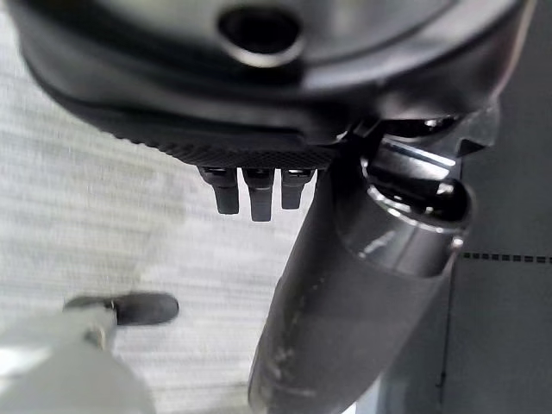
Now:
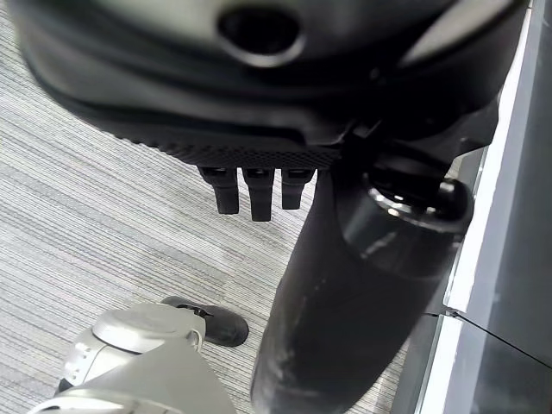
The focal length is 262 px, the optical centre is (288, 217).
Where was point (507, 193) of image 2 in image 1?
hidden
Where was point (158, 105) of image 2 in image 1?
on the gripper
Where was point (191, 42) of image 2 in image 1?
on the gripper
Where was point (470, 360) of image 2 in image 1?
hidden
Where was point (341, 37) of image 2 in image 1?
on the gripper
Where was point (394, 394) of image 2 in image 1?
hidden
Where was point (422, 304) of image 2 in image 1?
on the gripper
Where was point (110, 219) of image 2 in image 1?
out of view
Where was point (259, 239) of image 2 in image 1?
[166, 214]
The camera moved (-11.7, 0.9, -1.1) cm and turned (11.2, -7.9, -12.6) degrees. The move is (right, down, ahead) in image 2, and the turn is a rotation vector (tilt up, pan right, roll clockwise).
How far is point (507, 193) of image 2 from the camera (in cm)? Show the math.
Match in image 1: hidden, so can't triangulate
Depth ≈ 61.5 cm
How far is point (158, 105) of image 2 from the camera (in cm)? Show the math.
Match in image 1: it moves with the camera, so can't triangulate
Depth ≈ 5.1 cm
